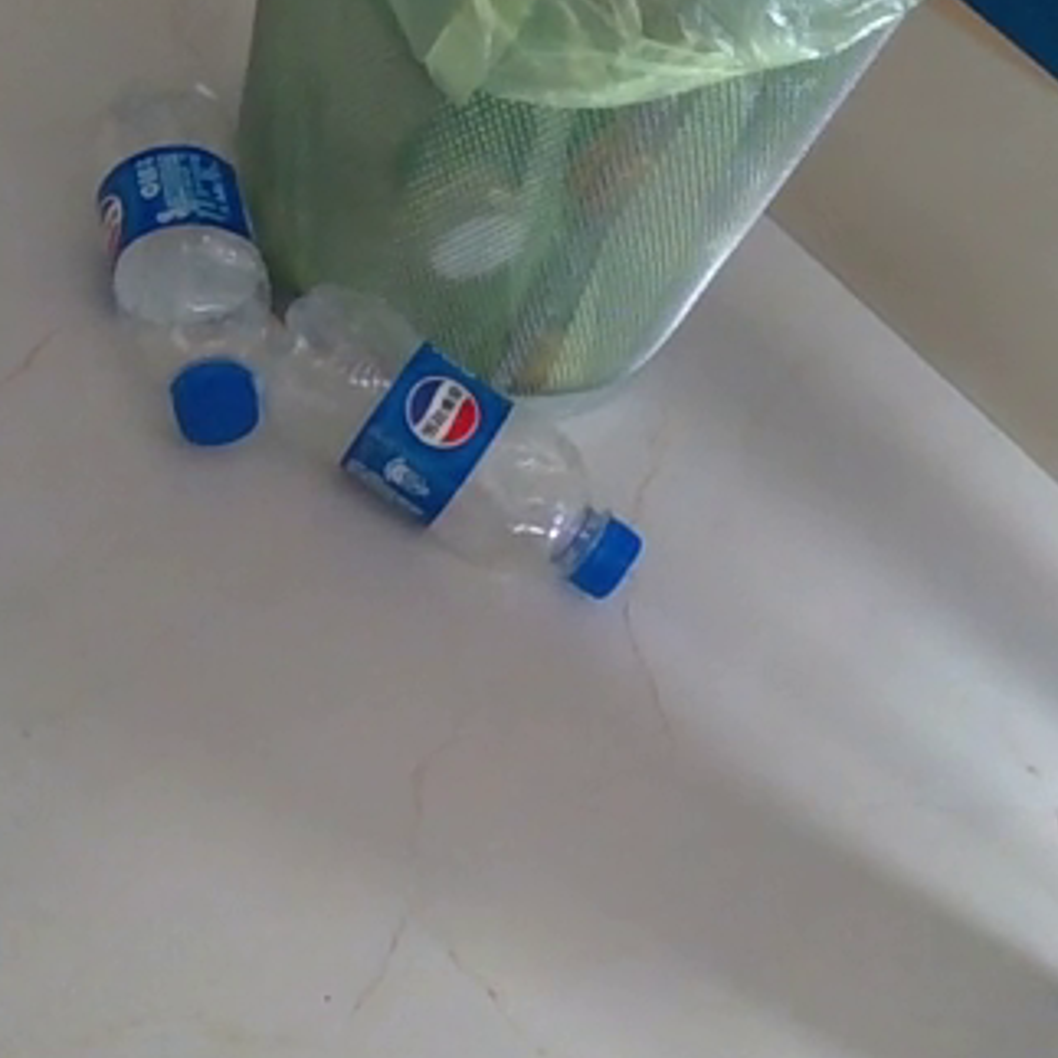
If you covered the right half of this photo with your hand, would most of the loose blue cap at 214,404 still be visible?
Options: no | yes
yes
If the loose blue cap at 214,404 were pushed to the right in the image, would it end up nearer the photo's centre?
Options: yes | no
yes
